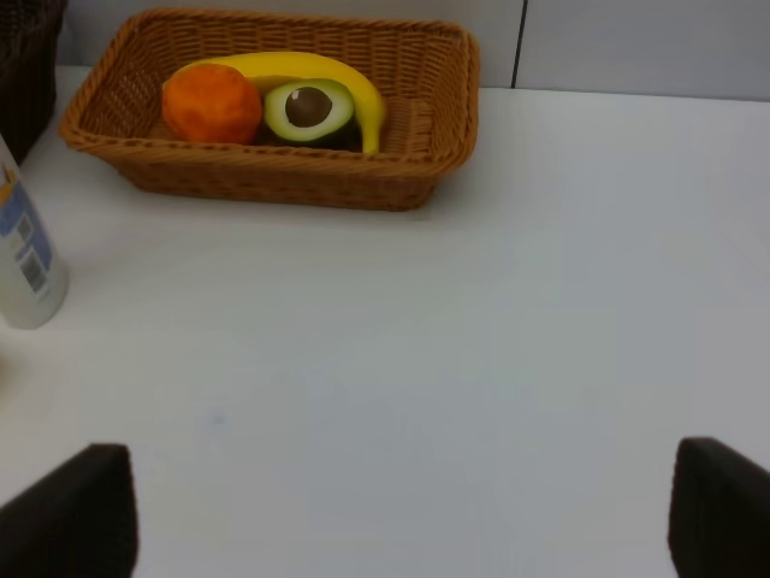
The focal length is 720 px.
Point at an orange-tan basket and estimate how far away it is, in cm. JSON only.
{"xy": [278, 175], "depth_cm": 52.3}
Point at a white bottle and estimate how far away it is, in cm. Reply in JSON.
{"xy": [24, 252], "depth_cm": 45.0}
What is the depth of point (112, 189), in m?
0.581
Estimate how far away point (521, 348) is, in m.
0.472
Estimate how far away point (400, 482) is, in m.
0.407
